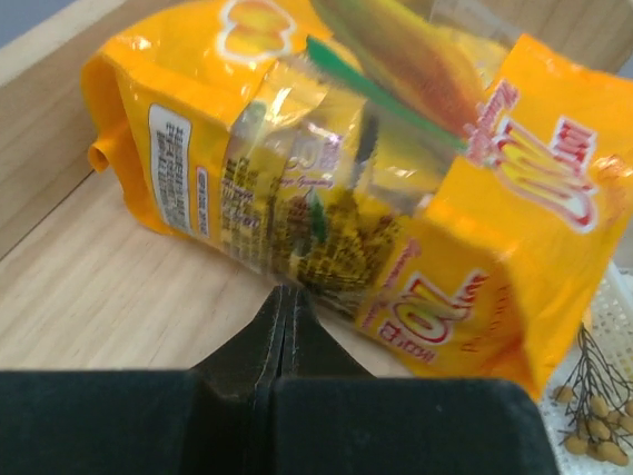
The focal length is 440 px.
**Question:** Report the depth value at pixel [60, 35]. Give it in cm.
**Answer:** approx. 13.7 cm

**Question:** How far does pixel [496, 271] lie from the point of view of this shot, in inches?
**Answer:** approx. 4.1 in

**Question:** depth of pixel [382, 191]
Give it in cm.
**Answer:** approx. 10.6 cm

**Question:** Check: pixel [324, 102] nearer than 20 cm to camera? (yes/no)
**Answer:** yes

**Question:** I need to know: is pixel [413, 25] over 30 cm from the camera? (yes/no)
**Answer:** no

